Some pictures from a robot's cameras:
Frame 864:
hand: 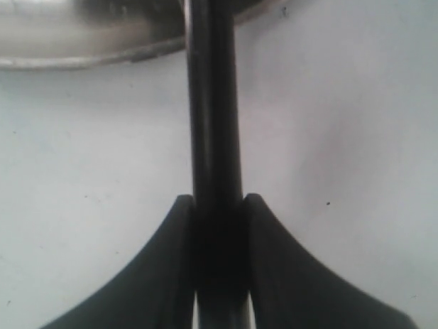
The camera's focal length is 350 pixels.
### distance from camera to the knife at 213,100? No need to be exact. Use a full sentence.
The knife at 213,100 sits 10cm from the camera.

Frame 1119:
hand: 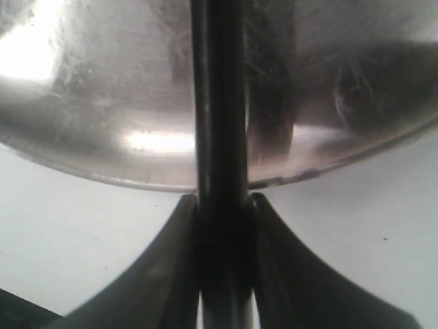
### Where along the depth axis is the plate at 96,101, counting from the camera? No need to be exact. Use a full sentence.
The plate at 96,101 has a depth from the camera of 13cm.

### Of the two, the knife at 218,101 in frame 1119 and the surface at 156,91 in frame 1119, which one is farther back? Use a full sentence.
As for the knife at 218,101 in frame 1119 and the surface at 156,91 in frame 1119, the farther away is the surface at 156,91 in frame 1119.

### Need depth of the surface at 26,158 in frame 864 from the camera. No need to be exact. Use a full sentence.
The depth of the surface at 26,158 in frame 864 is 13cm.

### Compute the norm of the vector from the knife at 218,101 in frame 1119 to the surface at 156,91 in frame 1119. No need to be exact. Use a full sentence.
The surface at 156,91 in frame 1119 lies at a distance from the knife at 218,101 in frame 1119 of about 4cm.

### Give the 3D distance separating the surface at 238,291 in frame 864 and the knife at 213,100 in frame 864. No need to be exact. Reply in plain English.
Straight-line distance, the surface at 238,291 in frame 864 to the knife at 213,100 in frame 864: 6cm.

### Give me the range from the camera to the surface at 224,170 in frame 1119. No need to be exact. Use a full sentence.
The surface at 224,170 in frame 1119 sits 10cm from the camera.

